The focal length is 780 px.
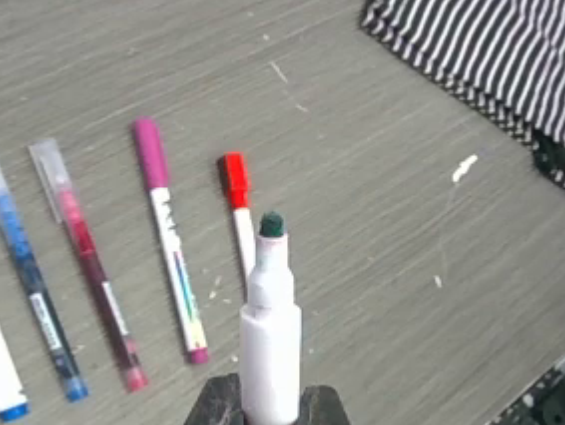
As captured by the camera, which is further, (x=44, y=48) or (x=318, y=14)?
(x=318, y=14)

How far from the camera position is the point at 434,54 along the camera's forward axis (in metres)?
0.575

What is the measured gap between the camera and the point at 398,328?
0.493 meters

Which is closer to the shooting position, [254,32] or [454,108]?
[254,32]

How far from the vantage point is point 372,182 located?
52.0cm

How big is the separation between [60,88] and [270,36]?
0.146 meters

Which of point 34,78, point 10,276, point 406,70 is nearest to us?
point 10,276

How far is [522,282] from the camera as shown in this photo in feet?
1.816

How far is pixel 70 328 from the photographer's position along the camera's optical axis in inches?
15.71

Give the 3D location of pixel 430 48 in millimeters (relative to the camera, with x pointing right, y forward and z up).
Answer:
(105, 575, 115)

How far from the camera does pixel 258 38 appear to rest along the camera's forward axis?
0.514 m

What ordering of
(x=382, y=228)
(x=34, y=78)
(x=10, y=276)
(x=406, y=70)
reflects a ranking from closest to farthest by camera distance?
(x=10, y=276) → (x=34, y=78) → (x=382, y=228) → (x=406, y=70)

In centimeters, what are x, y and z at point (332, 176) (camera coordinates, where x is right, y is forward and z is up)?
(3.2, 50.6, 2.2)

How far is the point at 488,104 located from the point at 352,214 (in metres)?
0.154

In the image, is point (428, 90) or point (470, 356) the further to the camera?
point (428, 90)

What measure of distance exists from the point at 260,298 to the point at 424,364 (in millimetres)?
402

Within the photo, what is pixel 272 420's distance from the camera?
0.116m

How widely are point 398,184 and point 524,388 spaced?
16.3cm

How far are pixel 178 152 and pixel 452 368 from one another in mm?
221

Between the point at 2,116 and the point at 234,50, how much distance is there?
0.500 feet

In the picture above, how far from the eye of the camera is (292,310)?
4.46 inches

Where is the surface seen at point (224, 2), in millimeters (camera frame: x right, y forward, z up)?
(-37, 512, 131)

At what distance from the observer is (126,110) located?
45.5 centimetres
